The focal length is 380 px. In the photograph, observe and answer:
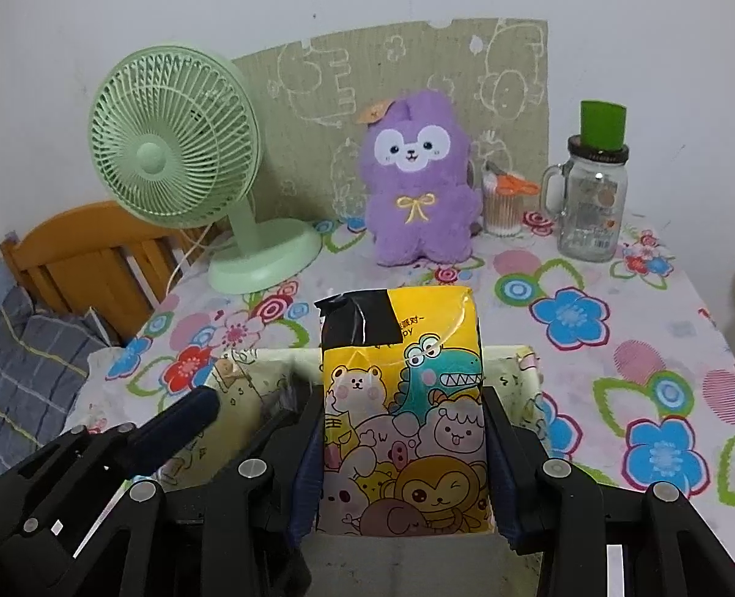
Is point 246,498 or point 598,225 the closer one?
point 246,498

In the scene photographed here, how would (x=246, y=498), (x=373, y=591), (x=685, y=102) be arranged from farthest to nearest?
(x=685, y=102) > (x=373, y=591) > (x=246, y=498)

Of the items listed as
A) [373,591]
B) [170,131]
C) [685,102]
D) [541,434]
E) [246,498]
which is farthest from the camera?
[685,102]

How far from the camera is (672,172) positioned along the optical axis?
0.410 metres

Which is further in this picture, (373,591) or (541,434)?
(373,591)

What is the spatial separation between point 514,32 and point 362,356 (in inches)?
18.78

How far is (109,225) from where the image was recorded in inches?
25.69

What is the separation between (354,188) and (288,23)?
0.897 ft

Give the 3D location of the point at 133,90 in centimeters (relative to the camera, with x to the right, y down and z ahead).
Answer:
(-23.7, -20.3, 27.7)

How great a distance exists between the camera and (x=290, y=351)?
226mm

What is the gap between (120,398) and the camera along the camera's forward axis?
357 mm

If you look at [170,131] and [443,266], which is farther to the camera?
[443,266]

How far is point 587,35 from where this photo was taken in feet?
1.106

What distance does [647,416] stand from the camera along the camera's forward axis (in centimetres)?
22.8

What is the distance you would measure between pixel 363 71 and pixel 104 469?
507mm

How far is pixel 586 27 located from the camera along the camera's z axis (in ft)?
1.081

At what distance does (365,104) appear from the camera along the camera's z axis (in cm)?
47.2

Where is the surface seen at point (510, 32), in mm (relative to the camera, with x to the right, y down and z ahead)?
(173, -341, 366)

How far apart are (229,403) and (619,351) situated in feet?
1.061

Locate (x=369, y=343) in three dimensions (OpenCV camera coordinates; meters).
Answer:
(0.000, 0.013, 0.106)

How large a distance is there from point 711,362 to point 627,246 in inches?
8.15

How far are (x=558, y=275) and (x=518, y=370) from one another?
9.52 inches

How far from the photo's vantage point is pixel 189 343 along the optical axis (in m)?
0.413
